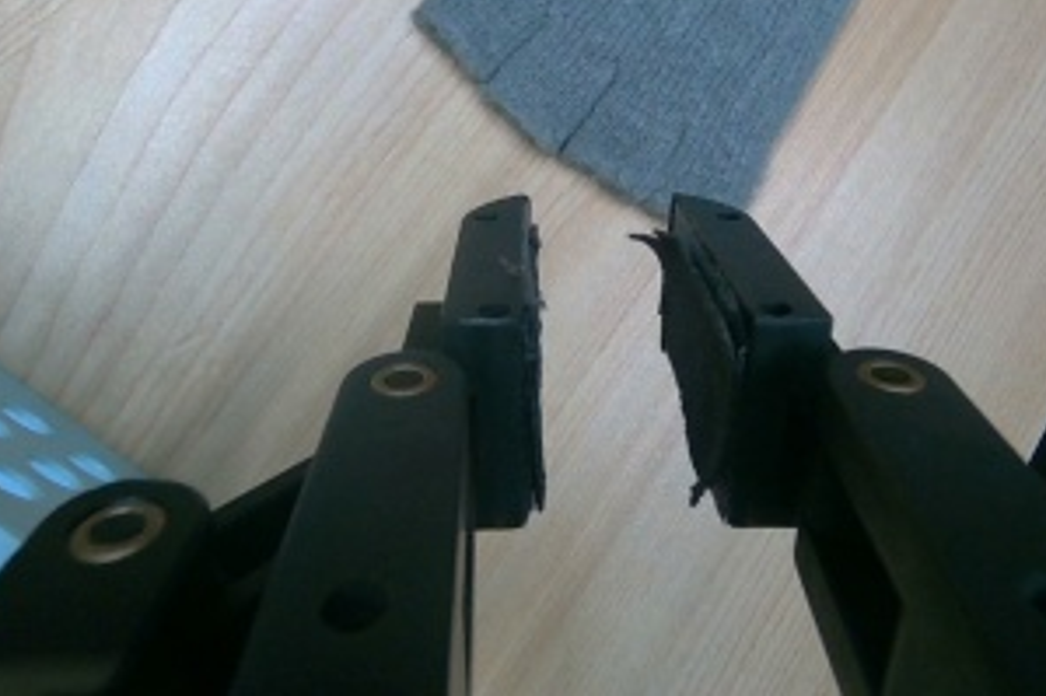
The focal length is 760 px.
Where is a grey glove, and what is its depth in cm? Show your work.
Position in the image: (666, 15)
Edge pixels: (428, 34), (834, 34)
Span in pixels = 834 - 428 = 406 px
Real span ≈ 10.7 cm
Depth = focal length * real span / span in pixels = 760 * 10.7 / 406 = 20.0 cm
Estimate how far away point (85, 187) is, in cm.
16.9
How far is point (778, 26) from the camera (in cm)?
19.8
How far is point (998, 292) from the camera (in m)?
0.200
